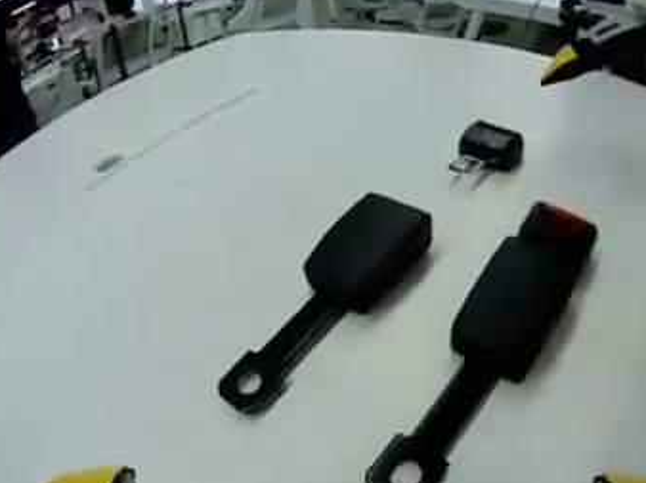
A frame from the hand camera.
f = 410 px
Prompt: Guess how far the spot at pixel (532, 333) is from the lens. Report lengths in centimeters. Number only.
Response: 17.5

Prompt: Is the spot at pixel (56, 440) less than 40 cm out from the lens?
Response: Yes

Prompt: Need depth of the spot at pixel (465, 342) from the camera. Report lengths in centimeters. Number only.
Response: 18.9

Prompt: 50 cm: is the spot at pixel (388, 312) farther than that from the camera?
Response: No

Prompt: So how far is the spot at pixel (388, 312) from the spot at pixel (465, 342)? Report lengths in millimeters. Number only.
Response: 52

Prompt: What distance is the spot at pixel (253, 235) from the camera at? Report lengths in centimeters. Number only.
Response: 29.5

